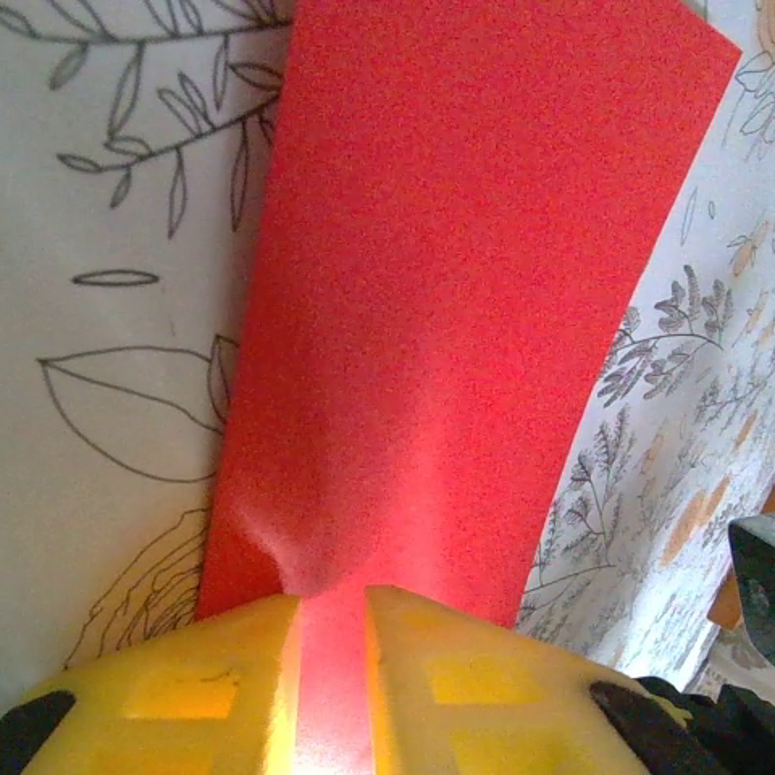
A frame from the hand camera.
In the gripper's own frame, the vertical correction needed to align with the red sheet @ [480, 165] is 6.2 cm up.
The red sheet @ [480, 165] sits 6.7 cm from the gripper's fingertips.
